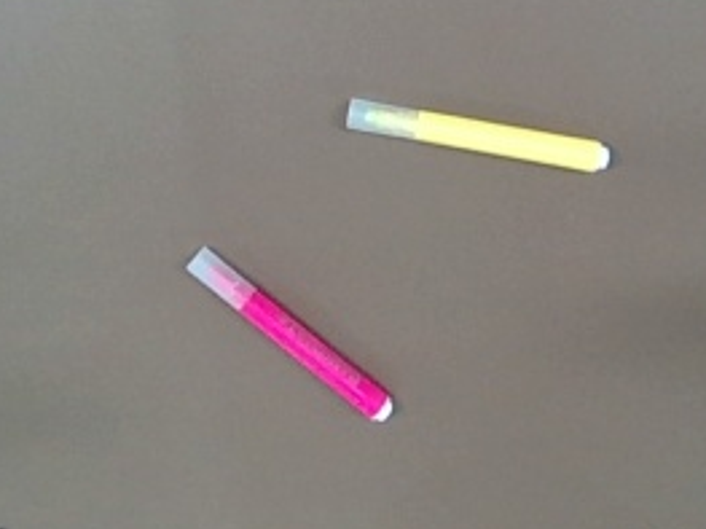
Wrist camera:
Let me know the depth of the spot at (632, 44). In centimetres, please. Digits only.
50.2
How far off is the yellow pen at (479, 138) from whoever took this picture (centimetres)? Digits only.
51.7
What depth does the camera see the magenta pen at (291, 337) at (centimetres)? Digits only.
55.3
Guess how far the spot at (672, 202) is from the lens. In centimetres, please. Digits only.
52.3
